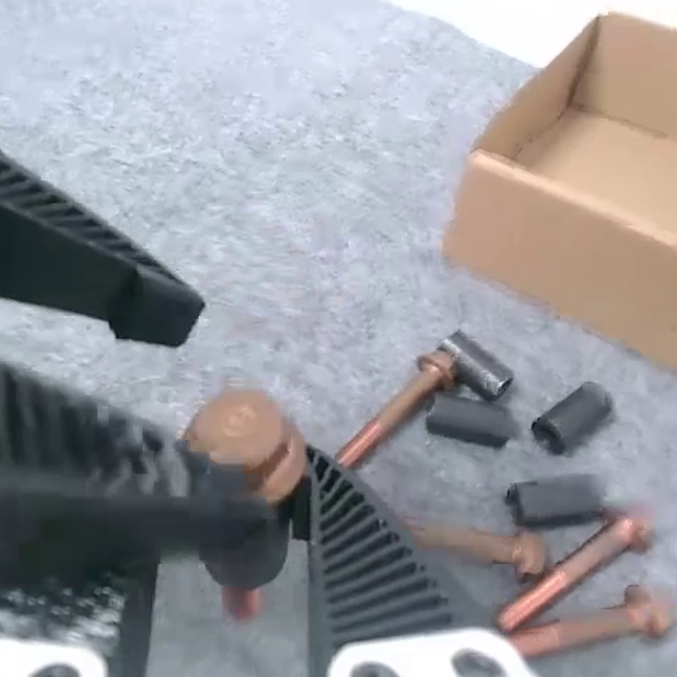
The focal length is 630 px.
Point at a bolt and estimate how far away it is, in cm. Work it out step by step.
Position in the image: (628, 532)
Edges: (499, 614), (649, 521)
Span in the image = √((649 − 499)² + (614 − 521)²) = 176 px
Actual span ≈ 7.2 cm
Depth = focal length × actual span ÷ span in the image = 630 × 7.2 ÷ 176 = 25.8 cm
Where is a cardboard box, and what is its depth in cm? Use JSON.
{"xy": [587, 203], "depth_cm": 28.0}
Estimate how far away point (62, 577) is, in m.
0.09
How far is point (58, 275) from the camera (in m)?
0.13
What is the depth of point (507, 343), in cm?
32.1
